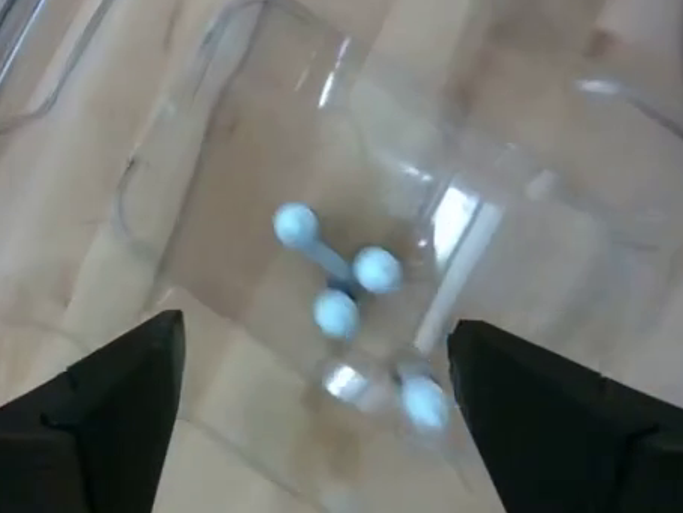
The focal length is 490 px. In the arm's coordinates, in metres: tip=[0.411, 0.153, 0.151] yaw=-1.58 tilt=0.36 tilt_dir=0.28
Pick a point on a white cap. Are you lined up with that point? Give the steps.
White cap: at (336, 307)
Spot straight below the gripper: (327, 293)
Error right in the image ≈ 0.004 m
Error up in the image ≈ -0.005 m
Image right, in the arm's axes = (cos(yaw), sin(yaw)) = (cos(-1.58), sin(-1.58)) = (-0.009, -1.000)
Image up, in the arm's axes = (-sin(yaw), cos(yaw)) = (1.000, -0.009)
Move = error right × image right + error up × image up = 0.004 × (-0.009, -1.000) + (-0.005) × (1.000, -0.009) = (-0.005, -0.004) m
Goal = tip + move = (0.411, 0.153) + (-0.005, -0.004) = (0.406, 0.149) m
Distance to move = √((-0.005)² + (-0.004)²) = 0.006 m
Lined up (within 0.02 m)? 0.006 < 0.02, so yes
